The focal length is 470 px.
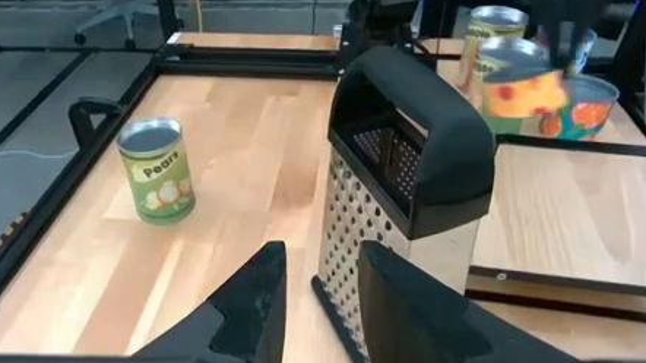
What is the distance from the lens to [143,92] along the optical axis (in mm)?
713

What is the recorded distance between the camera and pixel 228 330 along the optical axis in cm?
6.4

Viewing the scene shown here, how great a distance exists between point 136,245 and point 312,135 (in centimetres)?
27.6

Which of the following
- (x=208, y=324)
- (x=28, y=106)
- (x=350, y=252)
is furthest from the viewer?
(x=28, y=106)

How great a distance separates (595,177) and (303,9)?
301.8 centimetres

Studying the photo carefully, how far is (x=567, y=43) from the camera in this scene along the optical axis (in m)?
0.403

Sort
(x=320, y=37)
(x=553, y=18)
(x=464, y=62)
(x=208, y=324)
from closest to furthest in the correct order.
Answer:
1. (x=208, y=324)
2. (x=553, y=18)
3. (x=464, y=62)
4. (x=320, y=37)

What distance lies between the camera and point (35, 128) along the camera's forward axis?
6.814 feet

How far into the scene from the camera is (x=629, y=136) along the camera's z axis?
2.185 ft

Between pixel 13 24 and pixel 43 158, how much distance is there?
1.769 metres

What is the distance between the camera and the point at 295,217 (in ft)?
1.712

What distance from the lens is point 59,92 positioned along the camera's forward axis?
7.650 feet

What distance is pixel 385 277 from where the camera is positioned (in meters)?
0.086

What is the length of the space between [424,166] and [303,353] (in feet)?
0.739

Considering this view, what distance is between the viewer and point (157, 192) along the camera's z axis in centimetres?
47.7

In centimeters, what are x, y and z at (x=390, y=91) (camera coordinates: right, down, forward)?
(3.7, -5.0, 26.8)

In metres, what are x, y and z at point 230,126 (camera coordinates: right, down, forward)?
(-0.132, -0.077, 0.656)

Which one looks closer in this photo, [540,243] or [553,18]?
[553,18]

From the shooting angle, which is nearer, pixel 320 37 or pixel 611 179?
pixel 611 179

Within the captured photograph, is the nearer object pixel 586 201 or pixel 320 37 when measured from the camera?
pixel 586 201

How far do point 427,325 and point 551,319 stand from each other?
42.0 centimetres

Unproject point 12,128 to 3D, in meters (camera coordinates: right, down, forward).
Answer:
(-1.456, -0.250, 2.068)

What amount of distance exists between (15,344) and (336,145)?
1.069 feet
